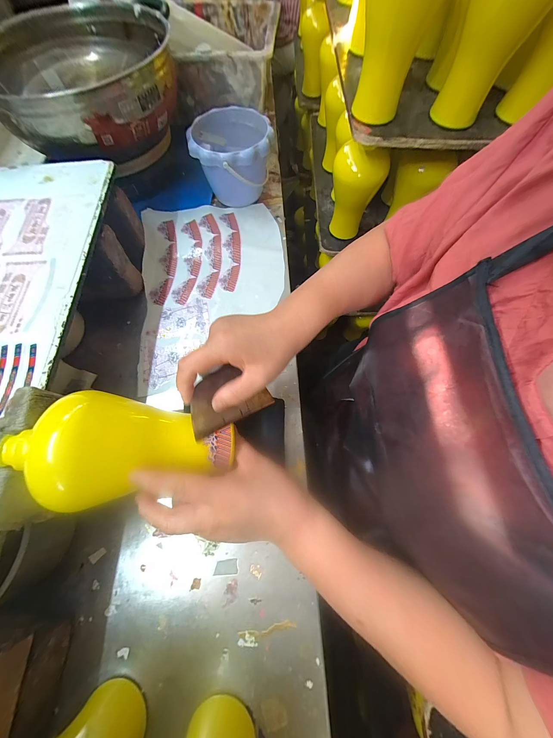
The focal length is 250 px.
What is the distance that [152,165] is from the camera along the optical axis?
1.728 feet

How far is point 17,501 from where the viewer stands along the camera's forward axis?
216mm

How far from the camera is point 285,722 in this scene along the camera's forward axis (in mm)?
266

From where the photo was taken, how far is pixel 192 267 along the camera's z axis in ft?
1.619

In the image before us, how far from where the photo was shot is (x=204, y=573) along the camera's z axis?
313 mm

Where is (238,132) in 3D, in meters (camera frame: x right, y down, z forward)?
(-0.079, -0.493, 0.528)

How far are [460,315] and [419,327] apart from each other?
0.037 m

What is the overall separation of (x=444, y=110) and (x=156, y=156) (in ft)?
1.677

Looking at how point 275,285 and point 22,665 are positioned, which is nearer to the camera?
point 22,665

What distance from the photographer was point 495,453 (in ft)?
0.495

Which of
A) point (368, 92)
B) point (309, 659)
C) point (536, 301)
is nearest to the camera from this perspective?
point (536, 301)

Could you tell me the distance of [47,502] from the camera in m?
0.203

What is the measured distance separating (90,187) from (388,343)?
0.473 m

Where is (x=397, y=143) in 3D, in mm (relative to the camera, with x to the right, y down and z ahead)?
(183, -341, 383)

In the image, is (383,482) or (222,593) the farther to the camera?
(222,593)

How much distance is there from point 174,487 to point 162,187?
629 mm

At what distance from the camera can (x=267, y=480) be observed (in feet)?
0.795

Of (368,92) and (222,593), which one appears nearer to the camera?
(222,593)

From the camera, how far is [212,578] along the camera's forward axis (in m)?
0.310

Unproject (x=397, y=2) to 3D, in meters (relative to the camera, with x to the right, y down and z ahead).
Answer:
(0.142, -0.429, 0.297)

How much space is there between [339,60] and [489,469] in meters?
0.823

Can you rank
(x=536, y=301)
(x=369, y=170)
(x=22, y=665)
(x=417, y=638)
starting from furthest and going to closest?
(x=369, y=170) → (x=22, y=665) → (x=417, y=638) → (x=536, y=301)

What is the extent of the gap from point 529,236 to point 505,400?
108mm
